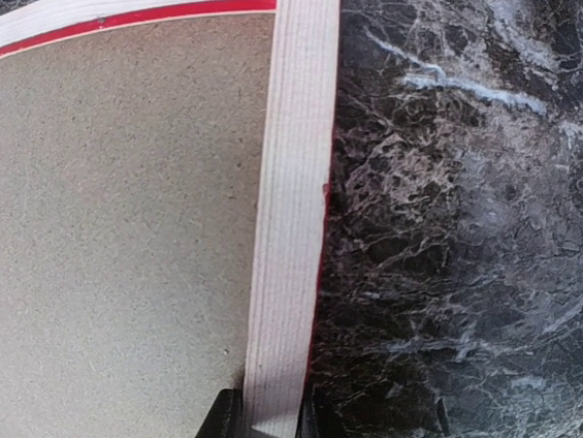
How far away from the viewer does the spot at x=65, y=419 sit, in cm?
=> 11.6 cm.
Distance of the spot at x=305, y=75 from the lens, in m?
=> 0.088 m or so.
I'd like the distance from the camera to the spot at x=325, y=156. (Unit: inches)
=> The depth is 3.4 in.
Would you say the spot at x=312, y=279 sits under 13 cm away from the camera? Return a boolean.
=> True
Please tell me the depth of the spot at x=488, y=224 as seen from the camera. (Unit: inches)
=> About 3.6 in from the camera.
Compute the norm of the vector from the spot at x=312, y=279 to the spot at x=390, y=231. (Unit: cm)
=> I'd say 2.6 cm.
